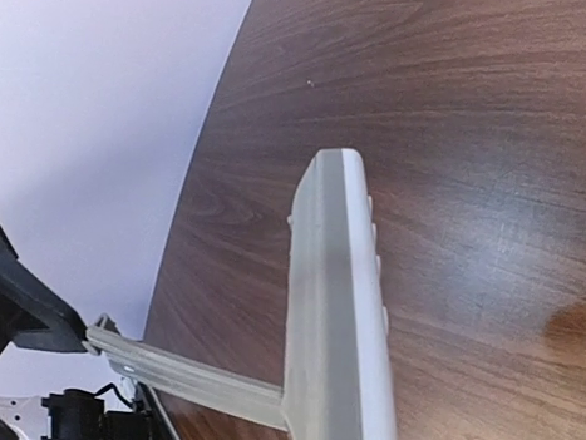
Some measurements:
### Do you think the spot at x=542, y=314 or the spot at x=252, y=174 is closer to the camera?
spot at x=542, y=314

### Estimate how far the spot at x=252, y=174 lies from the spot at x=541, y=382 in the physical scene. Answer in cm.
33.8

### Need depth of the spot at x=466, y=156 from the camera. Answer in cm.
22.4

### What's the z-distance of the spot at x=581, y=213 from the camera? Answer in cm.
16.0

